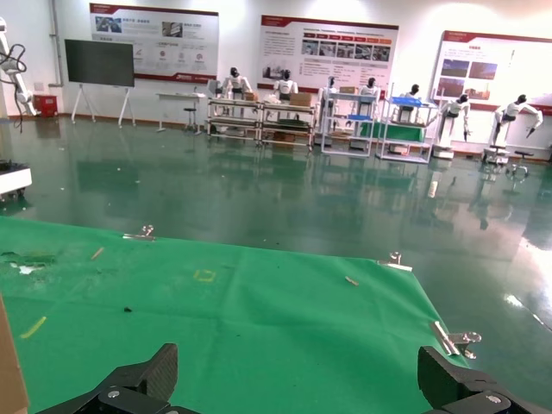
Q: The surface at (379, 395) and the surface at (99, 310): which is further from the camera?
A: It's the surface at (99, 310).
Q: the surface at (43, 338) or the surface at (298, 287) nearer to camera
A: The nearer one is the surface at (43, 338).
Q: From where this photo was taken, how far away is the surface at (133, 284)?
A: I'd say 59.3 centimeters.
